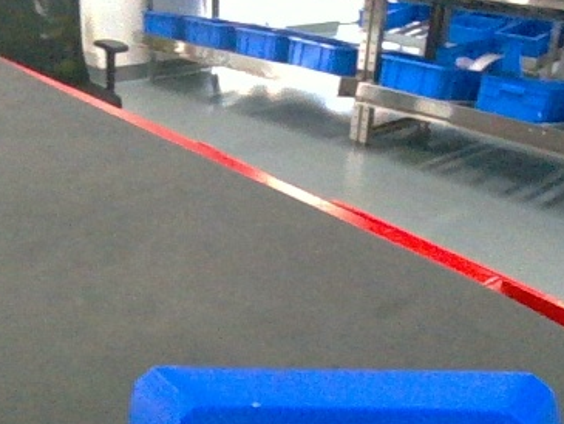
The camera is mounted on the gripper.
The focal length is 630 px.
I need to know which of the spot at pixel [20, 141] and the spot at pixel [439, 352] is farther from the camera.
Between the spot at pixel [20, 141] and the spot at pixel [439, 352], the one lying at greater depth is the spot at pixel [20, 141].
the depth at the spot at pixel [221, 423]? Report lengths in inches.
The camera is separated from the spot at pixel [221, 423] by 2.5 inches.
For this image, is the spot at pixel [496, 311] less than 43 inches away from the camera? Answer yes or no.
Yes.
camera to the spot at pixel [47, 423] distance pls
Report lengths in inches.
Along the camera's viewing axis, the spot at pixel [47, 423] is 15.0 inches out.
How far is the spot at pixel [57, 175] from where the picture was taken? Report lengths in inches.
Measured from the camera, the spot at pixel [57, 175] is 31.3 inches away.
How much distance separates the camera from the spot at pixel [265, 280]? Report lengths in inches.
The spot at pixel [265, 280] lies at roughly 22.3 inches from the camera.
